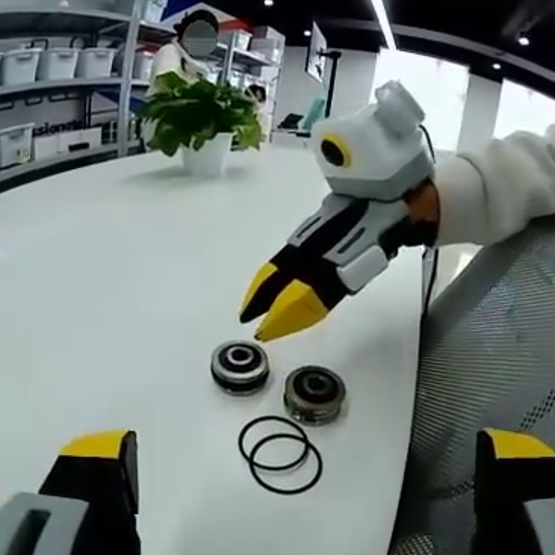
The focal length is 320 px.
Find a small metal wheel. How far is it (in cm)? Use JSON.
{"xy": [239, 363], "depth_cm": 21.9}
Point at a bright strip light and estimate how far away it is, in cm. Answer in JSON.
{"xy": [383, 18], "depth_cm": 334.0}
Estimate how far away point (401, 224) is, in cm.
21.4
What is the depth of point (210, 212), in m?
0.56
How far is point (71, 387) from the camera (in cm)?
18.4
